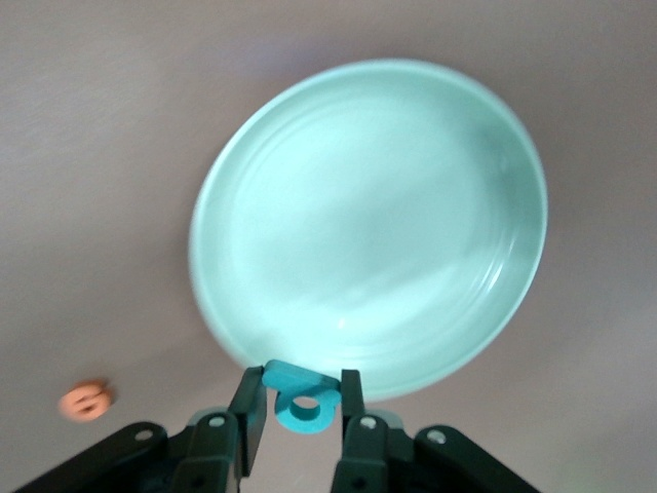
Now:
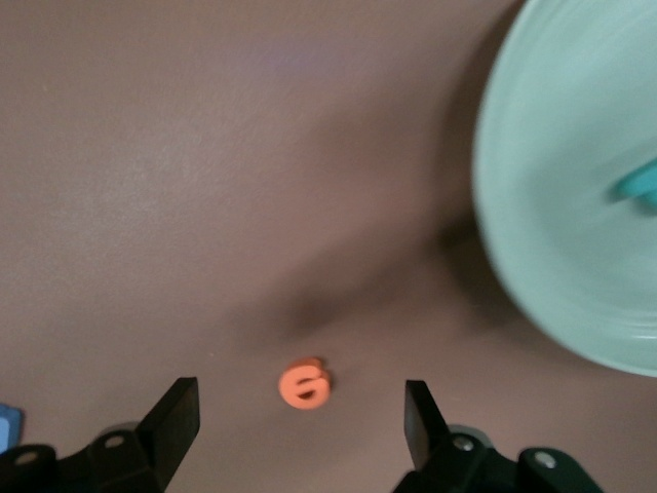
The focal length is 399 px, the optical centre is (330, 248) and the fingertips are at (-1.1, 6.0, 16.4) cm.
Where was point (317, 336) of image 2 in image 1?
[98, 359]
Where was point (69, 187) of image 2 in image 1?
out of view
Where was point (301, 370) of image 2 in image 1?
[81, 391]
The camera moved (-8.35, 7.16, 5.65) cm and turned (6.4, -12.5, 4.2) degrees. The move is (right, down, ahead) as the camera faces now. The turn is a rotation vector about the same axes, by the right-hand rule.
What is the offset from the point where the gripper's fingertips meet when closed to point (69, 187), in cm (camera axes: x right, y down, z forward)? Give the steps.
In image 1: out of view, so can't triangulate
Depth by eye ≈ 19.1 cm
Right of the camera ≈ -12.7 cm
Down from the camera ≈ -2.9 cm
Offset = (right, down, depth) - fingertips = (-12.7, -2.9, 19.1) - (-1.1, 6.0, 16.4) = (-11.6, -8.9, 2.7) cm
Would the fingertips close on that exact spot? no
